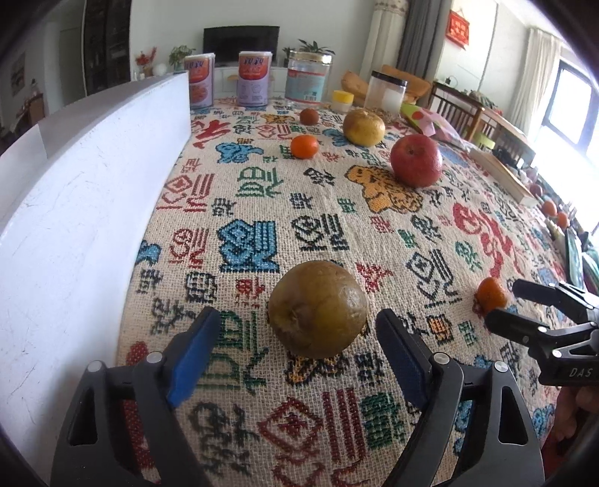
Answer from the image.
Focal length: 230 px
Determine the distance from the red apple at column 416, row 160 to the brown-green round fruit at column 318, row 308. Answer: roughly 21.8cm
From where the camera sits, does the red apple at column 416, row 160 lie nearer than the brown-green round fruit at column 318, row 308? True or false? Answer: false
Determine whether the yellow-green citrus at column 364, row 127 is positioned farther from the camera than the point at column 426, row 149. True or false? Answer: true
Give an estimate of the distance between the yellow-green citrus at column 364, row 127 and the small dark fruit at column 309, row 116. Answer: Around 10.1cm, point to point.
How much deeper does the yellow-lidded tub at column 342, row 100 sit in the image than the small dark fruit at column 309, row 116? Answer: Depth difference is 8.2cm.
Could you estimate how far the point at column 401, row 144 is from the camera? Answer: It's 23.6cm away.
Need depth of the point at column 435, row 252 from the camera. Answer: Approximately 18.6cm.
